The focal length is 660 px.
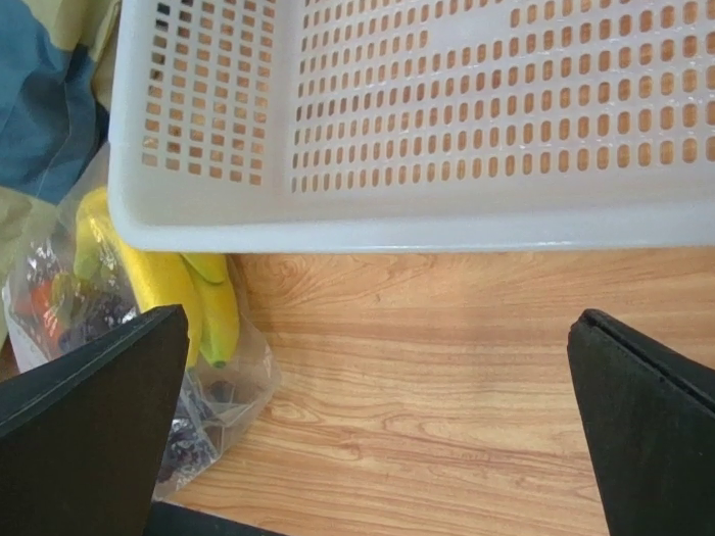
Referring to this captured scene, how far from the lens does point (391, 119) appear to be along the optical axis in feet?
1.25

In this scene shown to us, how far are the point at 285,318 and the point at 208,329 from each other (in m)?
0.05

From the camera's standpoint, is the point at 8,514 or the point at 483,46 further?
the point at 483,46

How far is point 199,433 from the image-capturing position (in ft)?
1.37

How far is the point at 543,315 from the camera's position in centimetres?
32.0

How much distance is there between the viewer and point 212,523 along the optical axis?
45.4 cm

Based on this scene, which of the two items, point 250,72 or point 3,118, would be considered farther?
point 3,118

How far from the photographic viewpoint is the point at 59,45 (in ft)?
1.56

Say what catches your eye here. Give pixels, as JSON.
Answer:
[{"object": "bag", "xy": [88, 312]}]

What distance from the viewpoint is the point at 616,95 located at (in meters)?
0.30

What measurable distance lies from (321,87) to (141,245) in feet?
0.50

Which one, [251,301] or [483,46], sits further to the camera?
[251,301]

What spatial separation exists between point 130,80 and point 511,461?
0.971ft

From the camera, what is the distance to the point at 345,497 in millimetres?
385

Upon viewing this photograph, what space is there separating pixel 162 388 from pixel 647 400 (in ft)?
0.30

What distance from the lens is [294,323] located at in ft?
1.38

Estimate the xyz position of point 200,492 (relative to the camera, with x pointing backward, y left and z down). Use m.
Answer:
(-0.462, 0.108, 0.155)

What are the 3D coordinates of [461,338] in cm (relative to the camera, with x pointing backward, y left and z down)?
(-34.7, -5.5, 3.7)
